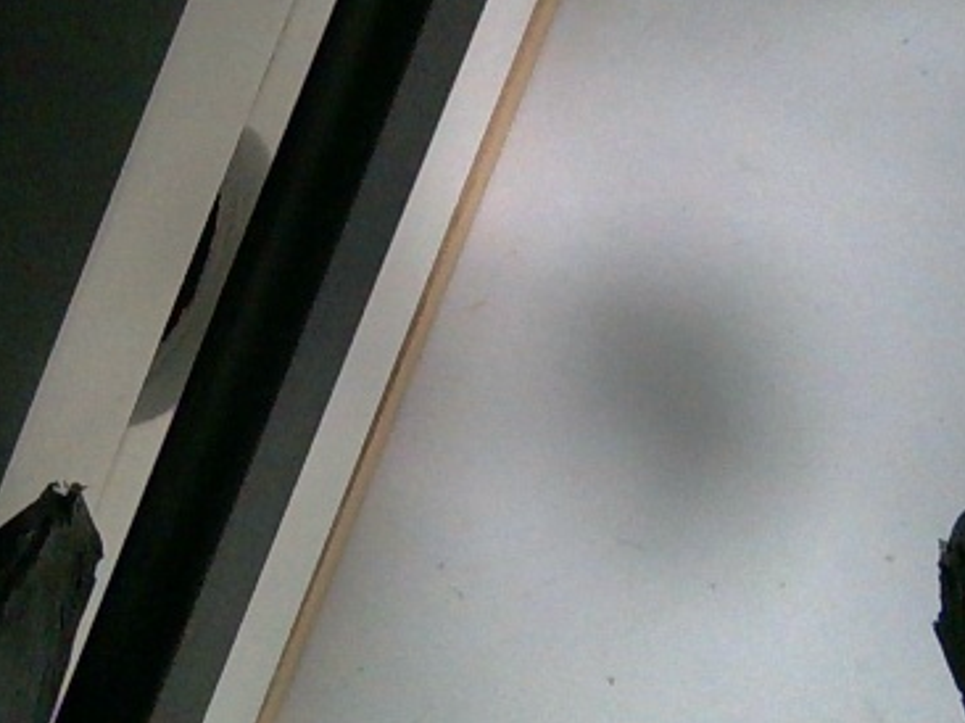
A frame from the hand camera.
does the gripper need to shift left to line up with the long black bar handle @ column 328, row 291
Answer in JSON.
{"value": true}
